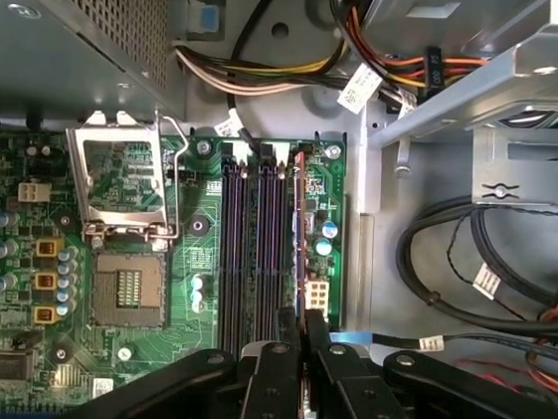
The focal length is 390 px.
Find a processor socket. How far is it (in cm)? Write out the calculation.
Location: (130, 290)
Edge pixels: (127, 325), (130, 254)
Size in the image = sqrt((130 - 127)^2 + (325 - 254)^2) = 71 px
Physical size: about 4.0 cm
Depth = focal length * physical size / size in the image = 390 * 4.0 / 71 = 22.0 cm
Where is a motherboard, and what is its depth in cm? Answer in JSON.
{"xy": [14, 286], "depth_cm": 22.0}
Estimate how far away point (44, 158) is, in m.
0.218
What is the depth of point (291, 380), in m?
0.096
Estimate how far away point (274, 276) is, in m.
0.214
